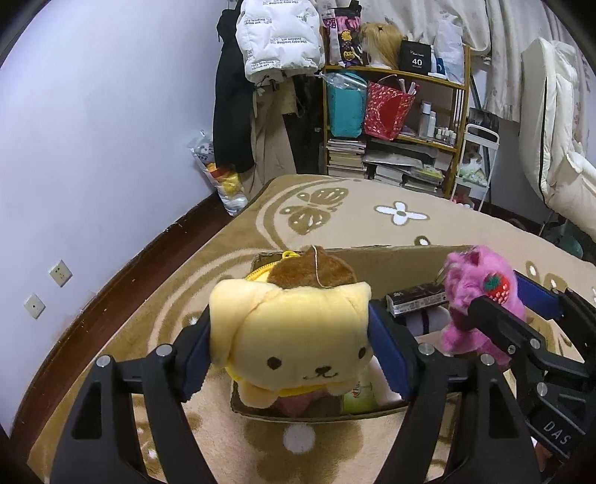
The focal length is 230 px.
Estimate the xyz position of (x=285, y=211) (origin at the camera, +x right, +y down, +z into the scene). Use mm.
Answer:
(-21, -66, 482)

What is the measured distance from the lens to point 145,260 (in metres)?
0.952

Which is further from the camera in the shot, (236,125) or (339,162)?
(339,162)

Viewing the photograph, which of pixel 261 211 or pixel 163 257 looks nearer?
pixel 261 211

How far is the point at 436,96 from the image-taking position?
2.810 feet

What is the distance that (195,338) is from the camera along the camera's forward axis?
80 mm

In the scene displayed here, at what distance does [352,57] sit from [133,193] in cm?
116.6

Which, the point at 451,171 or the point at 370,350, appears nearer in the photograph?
the point at 370,350

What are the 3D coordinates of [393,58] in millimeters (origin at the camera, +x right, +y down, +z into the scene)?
(450, -848, 727)

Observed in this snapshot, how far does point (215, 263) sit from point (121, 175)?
2.518 feet

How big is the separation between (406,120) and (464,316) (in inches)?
46.97

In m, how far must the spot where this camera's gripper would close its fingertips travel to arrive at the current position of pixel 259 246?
0.280

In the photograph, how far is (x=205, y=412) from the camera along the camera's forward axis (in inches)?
7.38

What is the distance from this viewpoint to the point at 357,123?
928mm

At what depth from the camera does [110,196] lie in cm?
71.7

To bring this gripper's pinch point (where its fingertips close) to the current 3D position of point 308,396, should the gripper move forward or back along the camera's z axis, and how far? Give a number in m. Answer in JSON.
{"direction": "forward", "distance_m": 0.059}

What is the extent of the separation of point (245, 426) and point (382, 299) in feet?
0.709

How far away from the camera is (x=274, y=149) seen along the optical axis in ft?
3.522

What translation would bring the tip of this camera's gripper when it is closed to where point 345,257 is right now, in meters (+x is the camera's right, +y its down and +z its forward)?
(0.048, -0.021, 0.083)

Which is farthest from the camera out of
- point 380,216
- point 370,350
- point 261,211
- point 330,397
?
point 261,211

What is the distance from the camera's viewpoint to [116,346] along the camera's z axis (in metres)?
0.245

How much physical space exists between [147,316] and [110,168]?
0.772 m

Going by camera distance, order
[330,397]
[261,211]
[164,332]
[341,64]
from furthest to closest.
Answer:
[341,64], [261,211], [164,332], [330,397]

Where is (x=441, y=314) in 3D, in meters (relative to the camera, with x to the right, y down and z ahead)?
(0.159, 0.078, 0.205)

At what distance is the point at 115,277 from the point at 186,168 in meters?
0.650

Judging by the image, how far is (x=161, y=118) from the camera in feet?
2.628

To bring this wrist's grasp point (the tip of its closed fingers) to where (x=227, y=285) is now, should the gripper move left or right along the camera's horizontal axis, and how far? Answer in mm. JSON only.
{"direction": "left", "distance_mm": 31}
